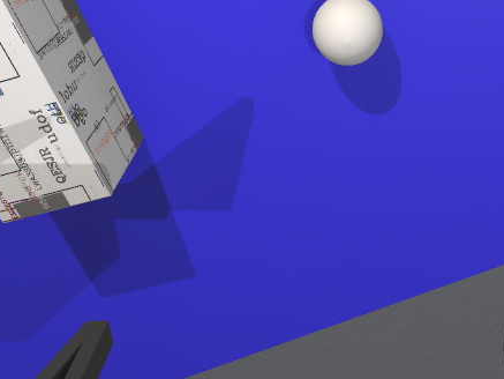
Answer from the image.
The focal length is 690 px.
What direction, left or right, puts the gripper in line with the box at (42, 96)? Left
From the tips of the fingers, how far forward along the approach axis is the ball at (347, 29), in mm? 259 mm
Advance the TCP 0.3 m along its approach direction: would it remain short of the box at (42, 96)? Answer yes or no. No
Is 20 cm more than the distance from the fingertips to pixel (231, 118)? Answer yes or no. No
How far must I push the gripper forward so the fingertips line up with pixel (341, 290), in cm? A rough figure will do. 30 cm
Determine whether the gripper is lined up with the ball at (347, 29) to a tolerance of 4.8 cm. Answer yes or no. Yes
